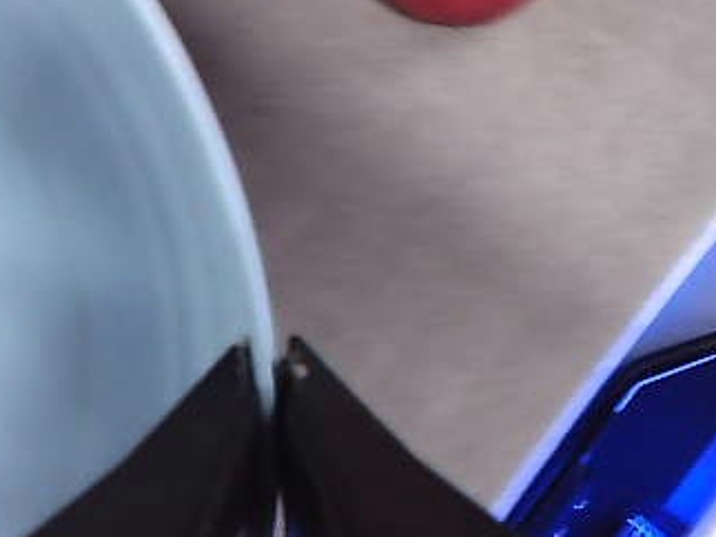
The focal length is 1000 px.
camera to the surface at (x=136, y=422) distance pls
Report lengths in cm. roughly 15.9 centimeters
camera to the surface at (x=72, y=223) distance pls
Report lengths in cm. roughly 15.9 centimeters
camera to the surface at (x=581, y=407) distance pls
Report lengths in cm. roughly 34.9 centimeters
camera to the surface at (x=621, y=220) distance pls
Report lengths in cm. roughly 35.6 centimeters
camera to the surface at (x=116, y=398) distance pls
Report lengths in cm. roughly 16.2 centimeters
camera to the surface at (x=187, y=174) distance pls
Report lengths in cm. roughly 13.7 centimeters
